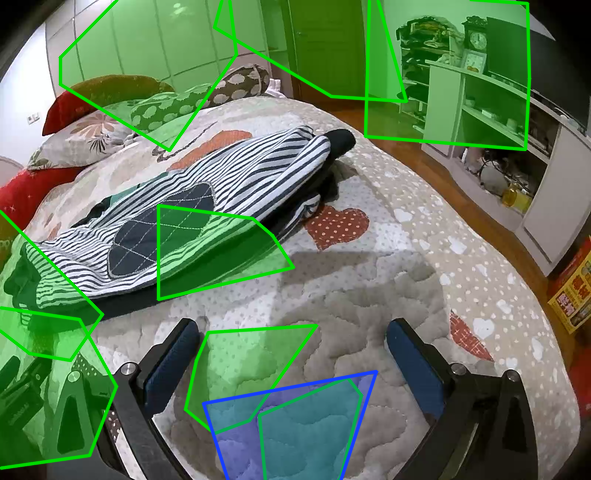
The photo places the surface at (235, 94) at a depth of 49.1 cm.
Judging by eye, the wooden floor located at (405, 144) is 143.2 cm from the camera.
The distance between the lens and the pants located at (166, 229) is 14.9 cm.
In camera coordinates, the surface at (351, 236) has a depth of 14.1 cm.
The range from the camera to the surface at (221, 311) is 11.6 cm.
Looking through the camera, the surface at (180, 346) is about 8.5 cm away.
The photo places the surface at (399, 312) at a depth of 10.5 cm.
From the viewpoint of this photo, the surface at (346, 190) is 17.4 cm away.
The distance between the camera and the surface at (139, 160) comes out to 31.6 cm.
